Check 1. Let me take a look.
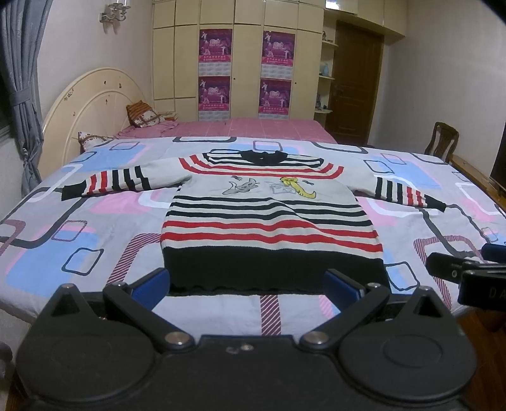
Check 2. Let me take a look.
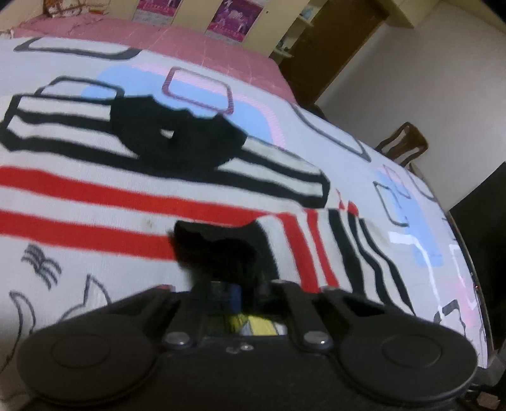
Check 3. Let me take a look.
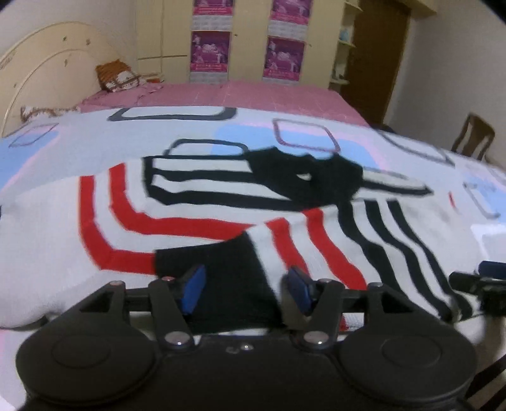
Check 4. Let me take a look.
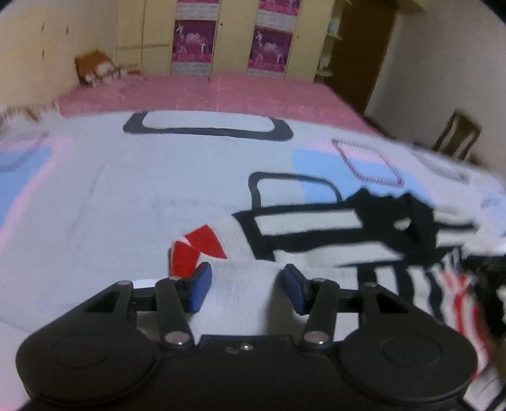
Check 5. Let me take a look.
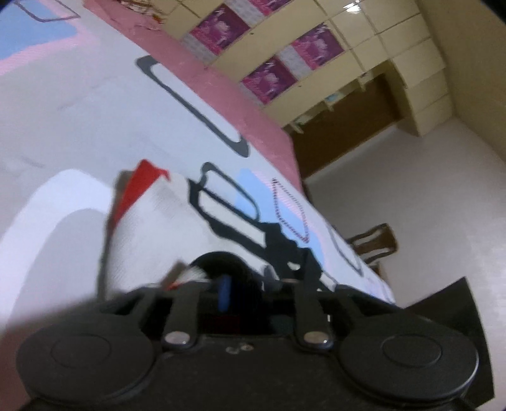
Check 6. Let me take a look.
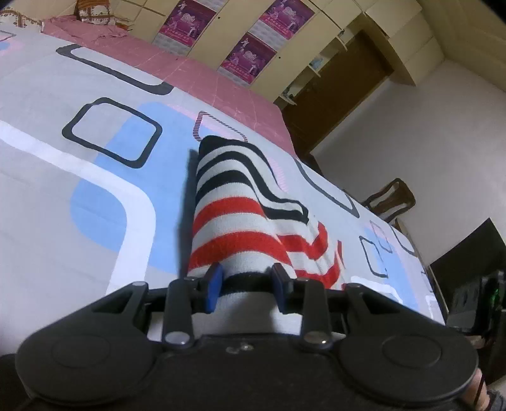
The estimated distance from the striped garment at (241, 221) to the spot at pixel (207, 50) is 232.8 centimeters.
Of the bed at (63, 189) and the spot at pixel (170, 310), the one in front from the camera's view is the spot at pixel (170, 310).
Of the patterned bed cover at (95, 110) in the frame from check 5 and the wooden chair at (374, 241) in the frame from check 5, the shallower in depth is the patterned bed cover.
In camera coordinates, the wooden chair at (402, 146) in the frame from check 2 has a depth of 190.8 centimeters.
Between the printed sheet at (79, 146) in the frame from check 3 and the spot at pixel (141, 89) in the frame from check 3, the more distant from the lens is the spot at pixel (141, 89) in the frame from check 3.
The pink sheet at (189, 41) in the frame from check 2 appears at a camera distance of 112.0 centimeters.
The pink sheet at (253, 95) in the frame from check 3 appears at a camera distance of 134.1 centimeters.
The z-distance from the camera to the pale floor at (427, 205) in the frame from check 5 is 205.8 centimeters.
